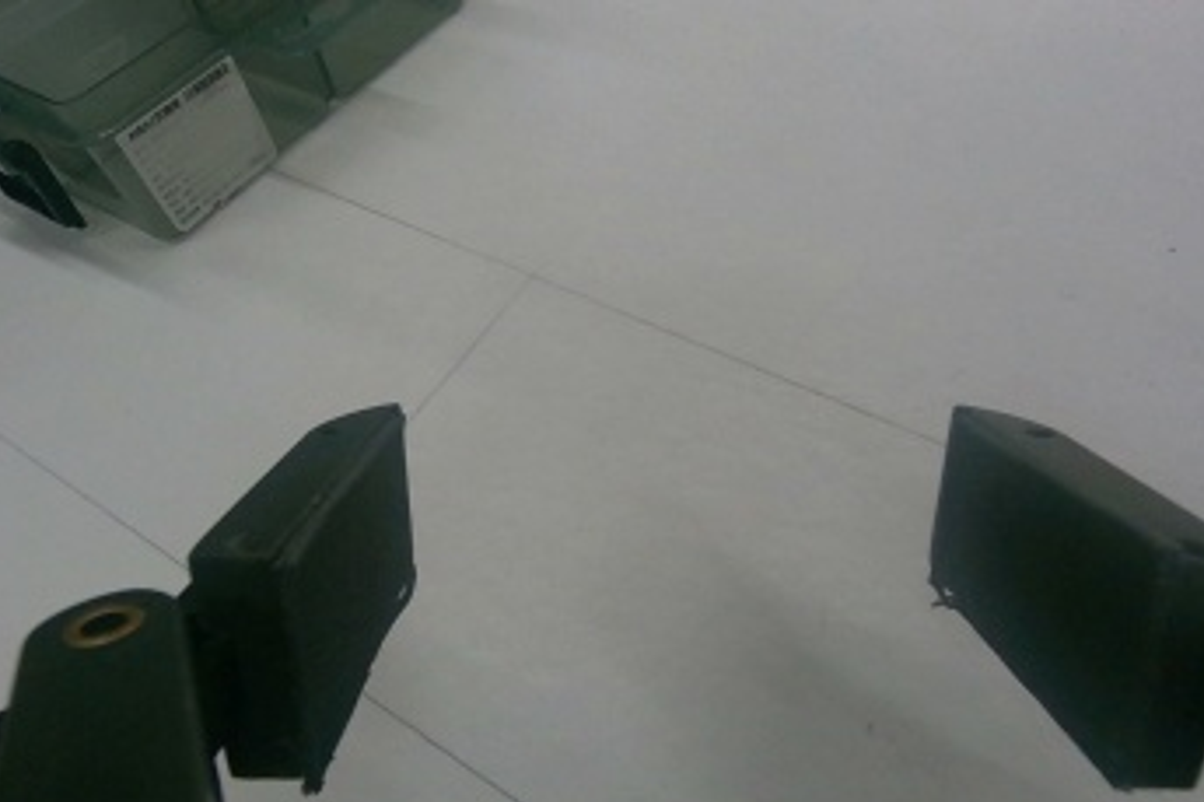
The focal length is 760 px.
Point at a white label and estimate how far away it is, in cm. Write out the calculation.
Pixel: (197, 148)
Opposite edges: (149, 184), (255, 109)
Size in the image = √((255 − 149)² + (184 − 109)²) = 130 px
Real size ≈ 3.2 cm
Distance = focal length × real size / size in the image = 760 × 3.2 / 130 = 18.7 cm
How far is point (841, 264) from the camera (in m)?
0.17
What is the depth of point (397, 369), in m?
0.17
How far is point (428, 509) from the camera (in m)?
0.15
